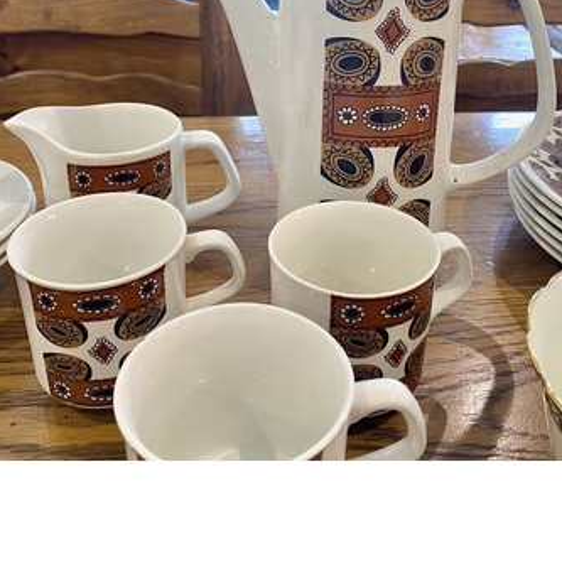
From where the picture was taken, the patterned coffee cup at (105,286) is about 0.401 m away.
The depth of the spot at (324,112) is 0.483 m.
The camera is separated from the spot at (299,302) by 0.416 m.
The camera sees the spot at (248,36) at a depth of 0.504 m.
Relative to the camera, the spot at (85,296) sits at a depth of 0.401 m.
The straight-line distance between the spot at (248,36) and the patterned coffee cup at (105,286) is 0.160 m.
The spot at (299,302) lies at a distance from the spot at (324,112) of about 0.106 m.
